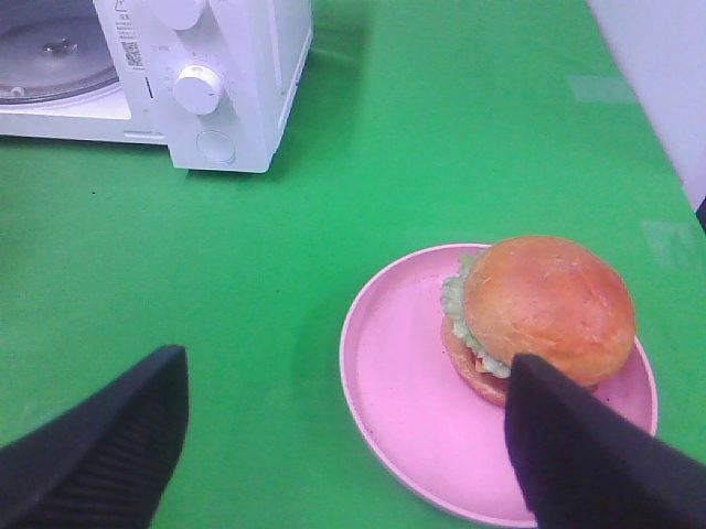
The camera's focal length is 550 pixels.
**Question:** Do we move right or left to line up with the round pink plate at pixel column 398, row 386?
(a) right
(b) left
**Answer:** (a) right

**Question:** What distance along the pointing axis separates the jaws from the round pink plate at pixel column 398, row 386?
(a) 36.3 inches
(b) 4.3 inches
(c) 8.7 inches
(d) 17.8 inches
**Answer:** (c) 8.7 inches

